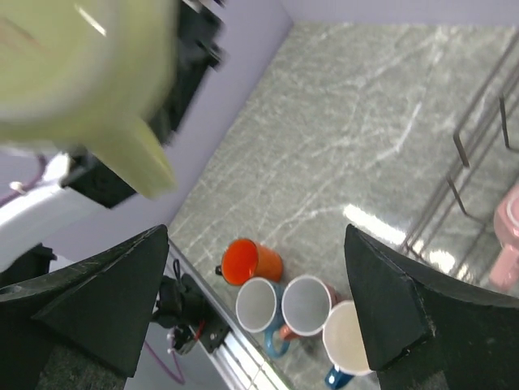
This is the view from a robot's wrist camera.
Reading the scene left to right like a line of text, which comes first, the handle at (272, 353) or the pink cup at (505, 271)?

the handle

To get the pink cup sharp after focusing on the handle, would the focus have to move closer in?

yes

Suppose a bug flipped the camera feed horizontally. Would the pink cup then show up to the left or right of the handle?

left

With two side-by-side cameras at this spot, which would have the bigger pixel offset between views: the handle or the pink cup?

the pink cup

